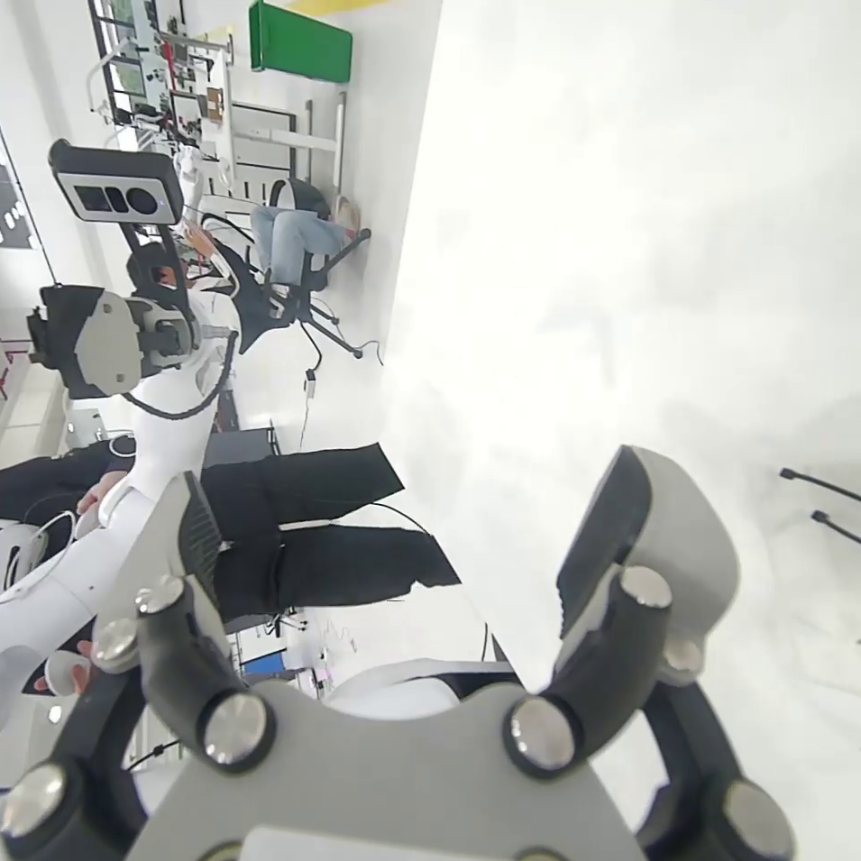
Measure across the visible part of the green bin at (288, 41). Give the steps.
Physical size ≈ 48.2 cm
Opposite edges: (250, 34), (351, 49)
Size in pixels = sqrt((351 - 250)^2 + (49 - 34)^2) = 102 px
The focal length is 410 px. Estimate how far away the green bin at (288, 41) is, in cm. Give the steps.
Depth = focal length * physical size / size in pixels = 410 * 48.2 / 102 = 193.7 cm
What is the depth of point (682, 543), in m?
0.075
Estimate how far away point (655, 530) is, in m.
0.076
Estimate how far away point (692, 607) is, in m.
0.072
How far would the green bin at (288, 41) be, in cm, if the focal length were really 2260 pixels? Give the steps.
Depth = focal length * physical size / size in pixels = 2260 * 48.2 / 102 = 1068.0 cm
